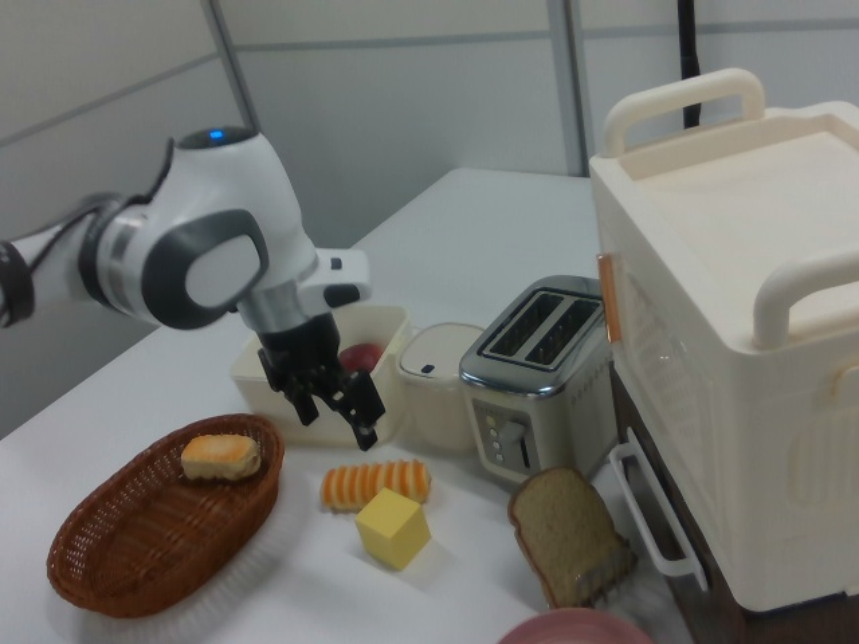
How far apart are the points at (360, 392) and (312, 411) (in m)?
0.135
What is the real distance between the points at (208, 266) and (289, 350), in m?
0.153
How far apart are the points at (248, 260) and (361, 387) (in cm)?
18.4
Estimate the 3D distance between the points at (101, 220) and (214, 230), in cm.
10.9
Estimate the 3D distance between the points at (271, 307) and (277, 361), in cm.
7.2
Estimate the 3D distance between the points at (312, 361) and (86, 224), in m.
0.233
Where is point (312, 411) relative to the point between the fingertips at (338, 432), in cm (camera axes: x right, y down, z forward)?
-3.2, -2.1, 2.3
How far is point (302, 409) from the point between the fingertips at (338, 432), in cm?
4.9
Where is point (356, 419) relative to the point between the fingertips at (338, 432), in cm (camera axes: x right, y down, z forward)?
2.5, -2.2, -6.5
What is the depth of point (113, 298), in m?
0.670
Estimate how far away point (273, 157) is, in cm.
69.2
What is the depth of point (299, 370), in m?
0.783
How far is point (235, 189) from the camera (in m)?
0.665
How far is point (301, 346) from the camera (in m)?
0.768
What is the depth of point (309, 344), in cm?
77.1
